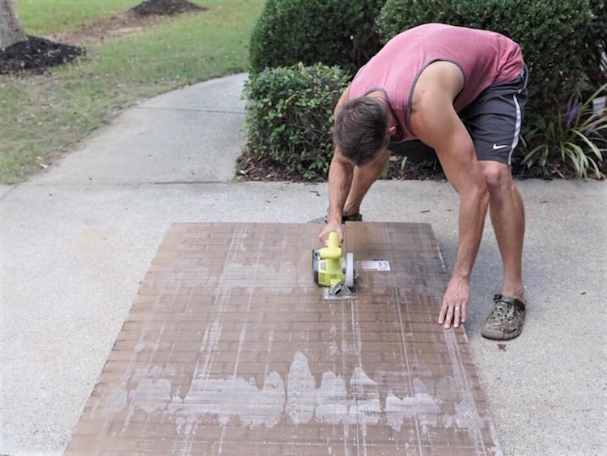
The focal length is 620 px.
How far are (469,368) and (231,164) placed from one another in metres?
2.86

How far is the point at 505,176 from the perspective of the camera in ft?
8.64

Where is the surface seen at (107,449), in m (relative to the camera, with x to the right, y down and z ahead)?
(-0.57, 0.65, 1.81)

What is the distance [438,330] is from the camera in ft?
7.84

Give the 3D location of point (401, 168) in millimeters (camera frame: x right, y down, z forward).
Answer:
(705, -429, 4449)

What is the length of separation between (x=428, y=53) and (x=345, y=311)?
3.50ft

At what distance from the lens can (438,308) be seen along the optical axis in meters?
2.51

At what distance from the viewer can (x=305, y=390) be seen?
80.5 inches

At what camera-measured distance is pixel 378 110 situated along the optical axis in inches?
86.6

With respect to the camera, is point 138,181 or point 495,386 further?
point 138,181

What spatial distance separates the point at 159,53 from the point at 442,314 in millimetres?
6865

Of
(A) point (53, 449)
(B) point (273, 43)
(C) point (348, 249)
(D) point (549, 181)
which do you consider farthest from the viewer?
(B) point (273, 43)

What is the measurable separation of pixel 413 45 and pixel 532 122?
2001mm

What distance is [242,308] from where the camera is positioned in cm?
249

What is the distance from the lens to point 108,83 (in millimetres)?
6711

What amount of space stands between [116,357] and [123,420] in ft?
1.12

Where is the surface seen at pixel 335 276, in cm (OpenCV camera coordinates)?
(13, 20, 258)

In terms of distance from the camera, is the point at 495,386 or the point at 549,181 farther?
the point at 549,181

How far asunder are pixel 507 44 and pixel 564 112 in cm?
168

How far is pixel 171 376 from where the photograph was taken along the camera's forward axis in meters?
2.12

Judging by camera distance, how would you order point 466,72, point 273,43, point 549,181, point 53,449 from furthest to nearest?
1. point 273,43
2. point 549,181
3. point 466,72
4. point 53,449

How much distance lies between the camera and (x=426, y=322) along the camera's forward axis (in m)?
2.42

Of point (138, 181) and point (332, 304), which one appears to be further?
point (138, 181)
